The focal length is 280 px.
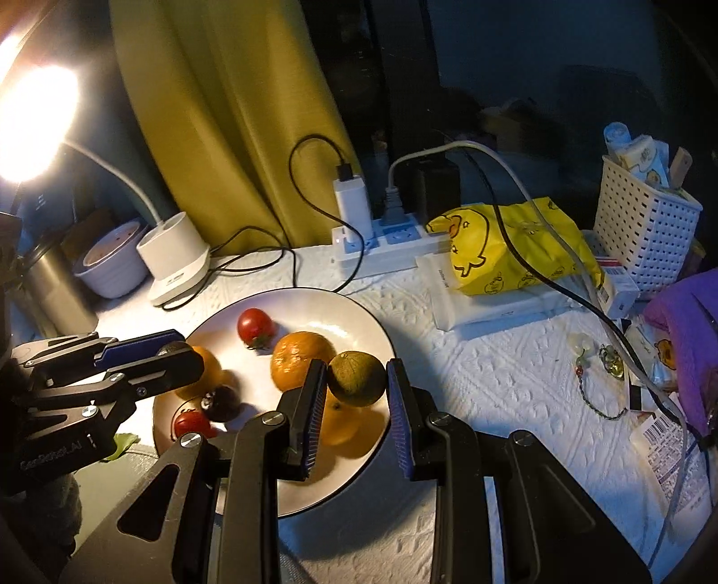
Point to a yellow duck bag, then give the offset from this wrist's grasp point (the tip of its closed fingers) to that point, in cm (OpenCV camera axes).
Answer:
(532,245), offset (12.6, -7.2, 3.8)

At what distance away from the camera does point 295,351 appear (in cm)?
15.6

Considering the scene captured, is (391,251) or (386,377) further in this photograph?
(391,251)

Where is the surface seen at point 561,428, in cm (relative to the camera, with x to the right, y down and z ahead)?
(12.6, 8.3, 12.0)

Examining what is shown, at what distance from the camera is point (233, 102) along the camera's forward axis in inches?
8.50

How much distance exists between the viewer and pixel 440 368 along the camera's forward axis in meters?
0.18

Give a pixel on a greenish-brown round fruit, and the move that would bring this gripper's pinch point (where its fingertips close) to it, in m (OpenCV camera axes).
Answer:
(357, 378), offset (0.000, -0.002, -0.019)

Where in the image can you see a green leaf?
[124,443]

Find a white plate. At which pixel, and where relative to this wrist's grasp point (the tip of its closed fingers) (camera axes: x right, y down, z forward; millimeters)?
(359, 315), offset (2, -22, 65)

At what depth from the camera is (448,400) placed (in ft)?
0.52

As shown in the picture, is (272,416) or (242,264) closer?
(272,416)

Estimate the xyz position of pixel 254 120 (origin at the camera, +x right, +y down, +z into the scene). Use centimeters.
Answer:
(-10.4, -17.8, 23.0)

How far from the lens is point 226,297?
0.940ft

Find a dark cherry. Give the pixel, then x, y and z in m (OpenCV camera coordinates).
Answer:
[222, 402], at (-0.083, 0.068, 0.150)

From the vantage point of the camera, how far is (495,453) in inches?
2.44

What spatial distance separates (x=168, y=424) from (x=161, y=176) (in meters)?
0.33

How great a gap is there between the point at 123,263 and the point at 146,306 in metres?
0.07

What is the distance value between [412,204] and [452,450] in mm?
253

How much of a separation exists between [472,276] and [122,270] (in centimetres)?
43.3

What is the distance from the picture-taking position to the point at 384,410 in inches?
5.66

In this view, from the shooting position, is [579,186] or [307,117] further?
[579,186]

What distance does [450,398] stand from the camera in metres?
0.16

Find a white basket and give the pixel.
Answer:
(642, 234)
